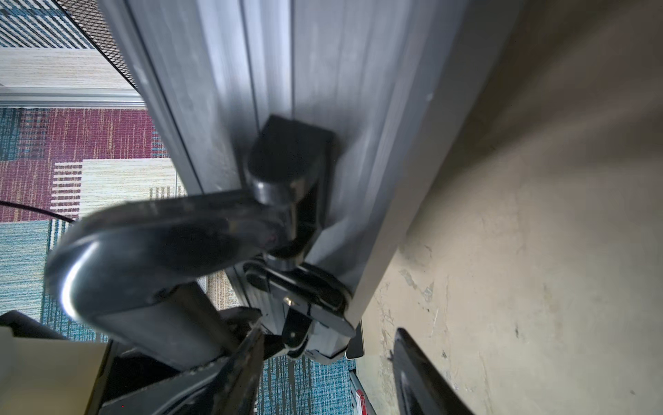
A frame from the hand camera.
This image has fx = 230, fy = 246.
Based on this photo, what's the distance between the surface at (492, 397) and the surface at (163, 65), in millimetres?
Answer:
259
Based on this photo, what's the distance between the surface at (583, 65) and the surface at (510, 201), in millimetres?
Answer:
72
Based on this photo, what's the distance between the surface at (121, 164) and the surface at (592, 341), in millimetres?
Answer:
868
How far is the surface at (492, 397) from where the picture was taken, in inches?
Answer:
6.8
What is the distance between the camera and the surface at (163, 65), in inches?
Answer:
2.3
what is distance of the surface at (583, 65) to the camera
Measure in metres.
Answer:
0.111
